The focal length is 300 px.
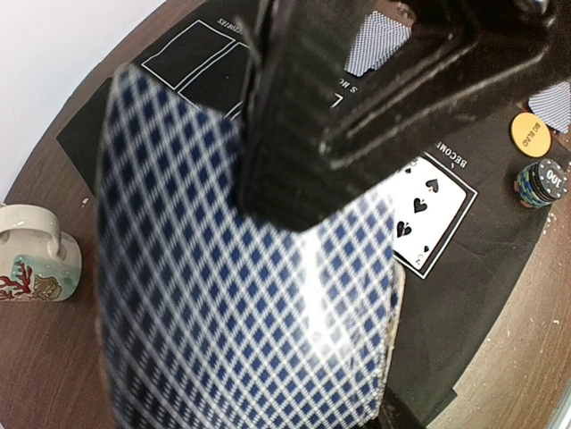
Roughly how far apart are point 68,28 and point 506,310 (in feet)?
1.97

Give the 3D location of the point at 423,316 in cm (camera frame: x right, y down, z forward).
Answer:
(10.0, 7.2, 21.0)

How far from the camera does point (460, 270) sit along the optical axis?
21.7 centimetres

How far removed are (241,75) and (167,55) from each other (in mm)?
108

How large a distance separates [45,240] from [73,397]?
16.8 centimetres

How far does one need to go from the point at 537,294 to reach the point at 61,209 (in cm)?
50.5

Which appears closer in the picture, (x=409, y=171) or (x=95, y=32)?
(x=409, y=171)

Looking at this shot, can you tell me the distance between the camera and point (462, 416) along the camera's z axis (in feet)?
0.62

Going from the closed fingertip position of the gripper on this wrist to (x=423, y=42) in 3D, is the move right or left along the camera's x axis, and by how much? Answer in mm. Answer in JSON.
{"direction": "right", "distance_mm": 28}

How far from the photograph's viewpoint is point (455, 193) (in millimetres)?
234

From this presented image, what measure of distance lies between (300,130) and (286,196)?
0.039ft

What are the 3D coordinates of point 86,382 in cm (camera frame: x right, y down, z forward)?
(-21.0, 16.0, 22.3)

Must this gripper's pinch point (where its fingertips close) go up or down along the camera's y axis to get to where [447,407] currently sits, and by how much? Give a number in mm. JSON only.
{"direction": "down", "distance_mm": 98}

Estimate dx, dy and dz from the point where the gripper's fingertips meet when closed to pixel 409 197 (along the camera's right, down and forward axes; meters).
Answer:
(0.094, -0.074, 0.143)

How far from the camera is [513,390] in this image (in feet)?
0.61

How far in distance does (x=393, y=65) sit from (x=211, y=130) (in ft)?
0.13

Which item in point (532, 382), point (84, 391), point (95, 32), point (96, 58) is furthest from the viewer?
point (96, 58)

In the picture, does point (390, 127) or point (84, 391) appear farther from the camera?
point (84, 391)

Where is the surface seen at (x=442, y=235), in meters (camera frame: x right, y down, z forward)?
(0.122, 0.010, 0.226)

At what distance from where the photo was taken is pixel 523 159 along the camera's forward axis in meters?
0.24

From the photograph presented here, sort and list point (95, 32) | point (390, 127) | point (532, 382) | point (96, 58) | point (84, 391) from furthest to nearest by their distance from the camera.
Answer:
point (96, 58), point (95, 32), point (84, 391), point (532, 382), point (390, 127)

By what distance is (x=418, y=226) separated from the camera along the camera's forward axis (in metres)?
0.23

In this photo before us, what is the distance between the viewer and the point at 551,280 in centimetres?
20.7

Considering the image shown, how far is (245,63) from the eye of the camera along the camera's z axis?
295 mm

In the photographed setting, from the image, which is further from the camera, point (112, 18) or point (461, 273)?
point (112, 18)

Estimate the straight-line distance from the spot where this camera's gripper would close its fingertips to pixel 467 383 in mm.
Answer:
192

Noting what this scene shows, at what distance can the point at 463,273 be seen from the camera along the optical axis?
21.6 cm
